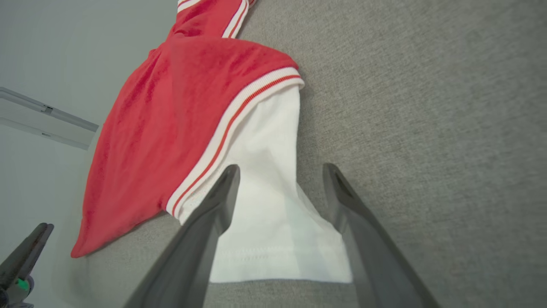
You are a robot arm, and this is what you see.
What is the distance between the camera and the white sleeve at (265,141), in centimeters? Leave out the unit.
12.3
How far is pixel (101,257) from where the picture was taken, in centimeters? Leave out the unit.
28.3
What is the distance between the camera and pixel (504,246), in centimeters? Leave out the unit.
7.3
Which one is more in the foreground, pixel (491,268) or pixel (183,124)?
pixel (491,268)
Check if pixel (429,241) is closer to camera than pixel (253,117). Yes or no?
Yes.
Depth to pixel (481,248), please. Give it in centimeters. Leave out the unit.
7.7
